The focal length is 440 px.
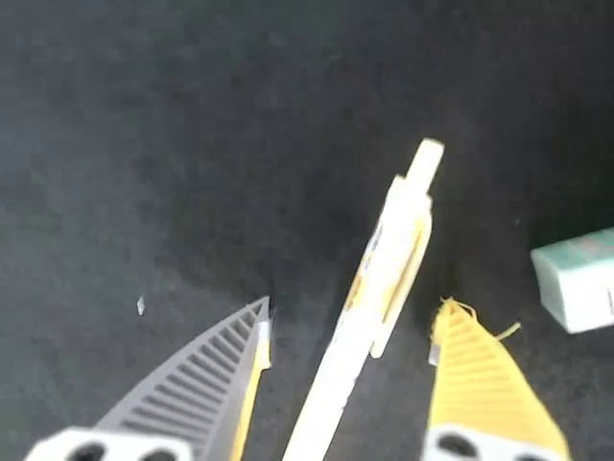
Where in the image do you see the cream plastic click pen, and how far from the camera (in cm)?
[385,279], 12.3 cm

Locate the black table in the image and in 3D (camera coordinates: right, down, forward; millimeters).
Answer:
[144, 144], at (-42, -23, 122)

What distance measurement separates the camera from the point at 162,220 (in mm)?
129

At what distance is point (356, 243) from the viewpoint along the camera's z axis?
0.124 m

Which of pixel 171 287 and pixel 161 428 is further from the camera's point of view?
pixel 171 287

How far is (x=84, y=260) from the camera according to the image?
137 mm

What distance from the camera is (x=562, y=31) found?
9.8 cm

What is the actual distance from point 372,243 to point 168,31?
0.077m

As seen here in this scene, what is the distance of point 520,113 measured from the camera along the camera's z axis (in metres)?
0.105

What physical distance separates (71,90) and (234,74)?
0.047 m

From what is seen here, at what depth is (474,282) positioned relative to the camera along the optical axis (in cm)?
12.1

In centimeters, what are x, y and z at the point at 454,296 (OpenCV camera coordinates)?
(4.5, 2.0, 12.5)

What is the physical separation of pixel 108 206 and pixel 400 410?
0.109 meters

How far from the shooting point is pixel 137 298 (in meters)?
0.139

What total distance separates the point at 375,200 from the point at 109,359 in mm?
104

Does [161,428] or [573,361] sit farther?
[573,361]

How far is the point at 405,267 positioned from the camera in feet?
0.405

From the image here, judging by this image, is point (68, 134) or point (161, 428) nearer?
point (161, 428)

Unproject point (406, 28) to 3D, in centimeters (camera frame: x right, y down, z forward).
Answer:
(2.5, -4.6, 10.2)
